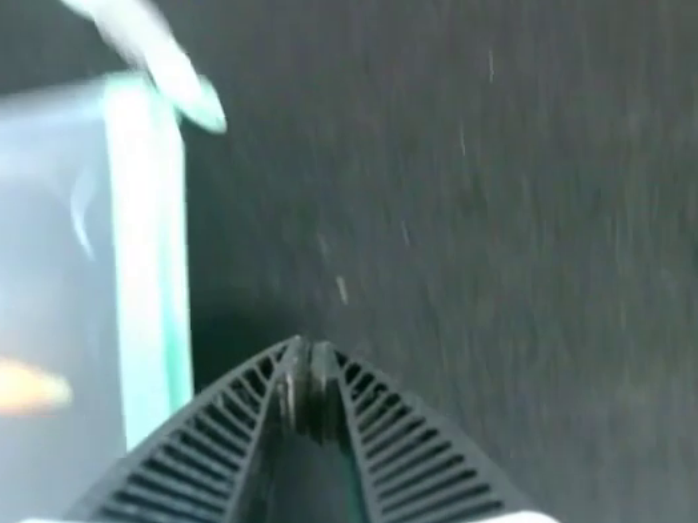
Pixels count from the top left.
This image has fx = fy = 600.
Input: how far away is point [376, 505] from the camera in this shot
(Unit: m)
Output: 0.085 metres
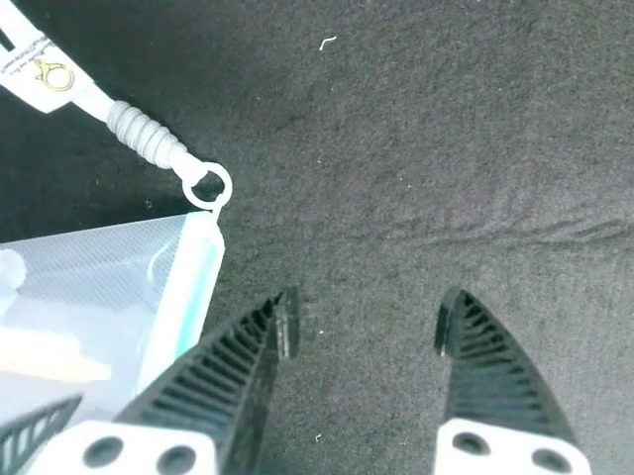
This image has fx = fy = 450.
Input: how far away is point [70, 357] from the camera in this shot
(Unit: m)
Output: 0.246 metres
